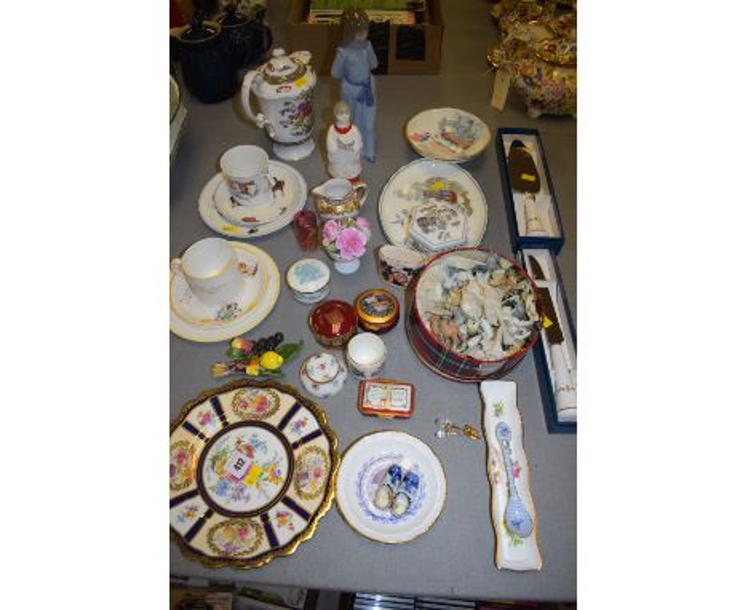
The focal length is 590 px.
To pick up the decorative floral plate at (248, 473), how wide is it across?
A) 270 mm B) 148 mm C) 81 mm D) 44 mm
Answer: A
how long the brown floral teapot with lid at (283, 102) is?
A) 1301 mm B) 202 mm C) 700 mm D) 376 mm
Answer: B
Width of the brown floral teapot with lid at (283, 102) please.
A) 75 mm B) 122 mm C) 197 mm
Answer: B
check: width of the white saucer at (371, 475) < 100 mm?
A) Yes B) No
Answer: B
